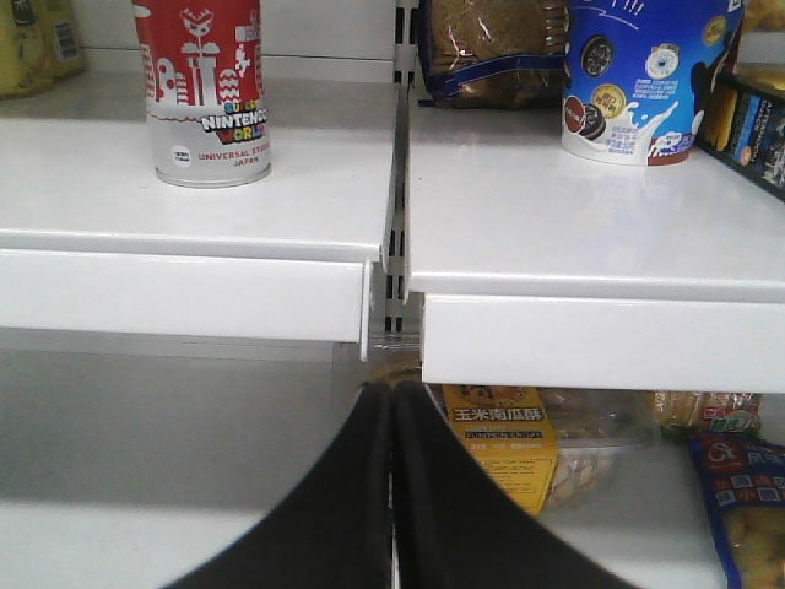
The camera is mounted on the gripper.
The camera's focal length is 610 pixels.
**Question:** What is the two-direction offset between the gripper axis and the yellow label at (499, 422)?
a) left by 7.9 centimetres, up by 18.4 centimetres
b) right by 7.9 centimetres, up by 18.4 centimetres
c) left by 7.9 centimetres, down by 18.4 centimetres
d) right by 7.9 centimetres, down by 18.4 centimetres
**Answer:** d) right by 7.9 centimetres, down by 18.4 centimetres

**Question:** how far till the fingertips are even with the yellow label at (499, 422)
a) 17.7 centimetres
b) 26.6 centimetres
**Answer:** b) 26.6 centimetres

